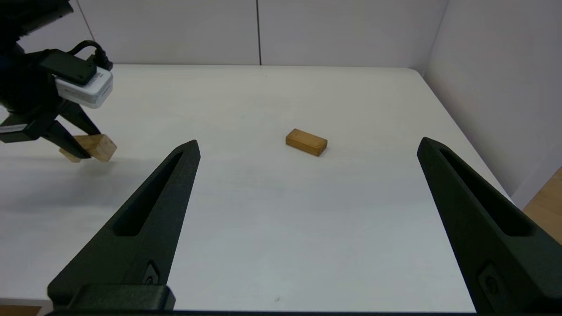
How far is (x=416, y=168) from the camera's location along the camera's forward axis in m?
0.404

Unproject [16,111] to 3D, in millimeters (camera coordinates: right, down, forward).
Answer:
(-276, -50, 293)

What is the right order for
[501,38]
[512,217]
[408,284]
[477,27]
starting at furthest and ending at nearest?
1. [477,27]
2. [501,38]
3. [408,284]
4. [512,217]

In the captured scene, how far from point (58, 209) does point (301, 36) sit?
54.6 centimetres

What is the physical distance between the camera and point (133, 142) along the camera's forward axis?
1.520ft

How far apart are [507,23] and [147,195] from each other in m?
0.536

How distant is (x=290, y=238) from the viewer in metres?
0.316

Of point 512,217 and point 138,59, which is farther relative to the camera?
point 138,59

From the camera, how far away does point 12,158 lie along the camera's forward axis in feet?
1.432

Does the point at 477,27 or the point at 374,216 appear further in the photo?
the point at 477,27

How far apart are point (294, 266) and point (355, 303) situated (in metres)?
0.067

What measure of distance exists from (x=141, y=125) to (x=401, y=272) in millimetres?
466

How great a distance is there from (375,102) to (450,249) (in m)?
0.331

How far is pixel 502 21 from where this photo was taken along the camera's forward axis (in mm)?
421

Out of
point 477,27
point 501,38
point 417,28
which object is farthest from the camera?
point 417,28

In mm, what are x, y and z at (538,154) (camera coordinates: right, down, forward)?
(321, -7, 353)

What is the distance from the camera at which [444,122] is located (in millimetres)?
499

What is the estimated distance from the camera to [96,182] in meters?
0.391

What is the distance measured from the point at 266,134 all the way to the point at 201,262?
245 mm

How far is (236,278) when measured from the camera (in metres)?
0.280

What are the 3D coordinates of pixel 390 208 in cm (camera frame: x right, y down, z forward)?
(13.2, 6.0, 34.7)

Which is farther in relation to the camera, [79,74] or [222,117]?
[222,117]

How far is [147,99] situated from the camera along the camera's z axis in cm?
58.2
